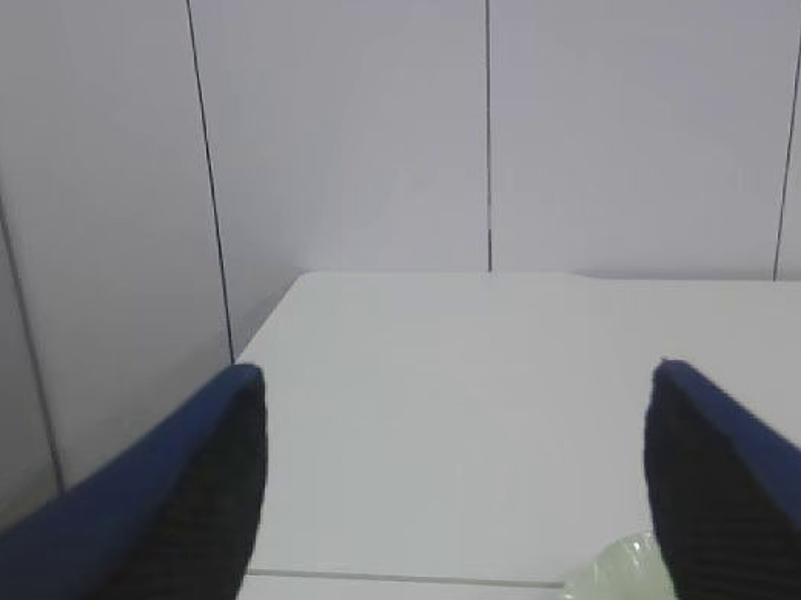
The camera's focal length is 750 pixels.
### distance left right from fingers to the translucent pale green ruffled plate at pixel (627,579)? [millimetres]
113 millimetres to the right

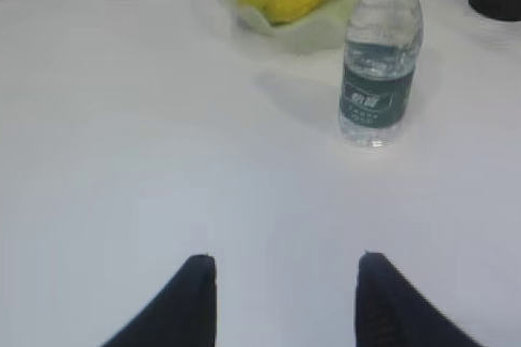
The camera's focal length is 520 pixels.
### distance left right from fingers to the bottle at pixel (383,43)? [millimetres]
76 millimetres to the right

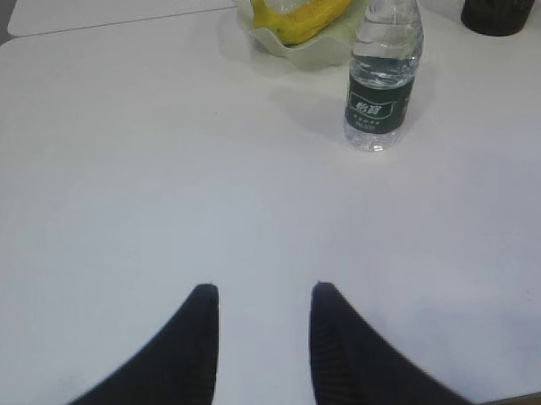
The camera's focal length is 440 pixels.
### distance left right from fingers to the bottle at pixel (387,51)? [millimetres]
104 millimetres to the right

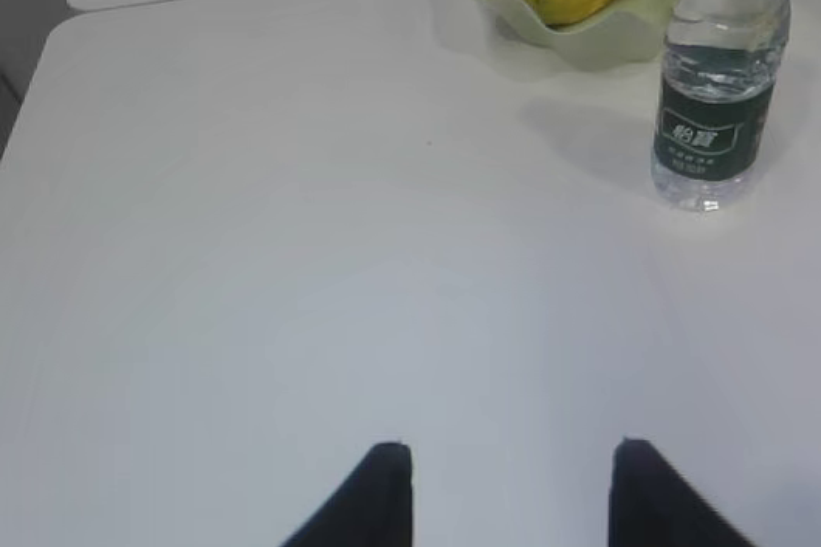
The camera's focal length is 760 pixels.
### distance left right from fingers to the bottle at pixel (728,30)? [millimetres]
106 millimetres to the right

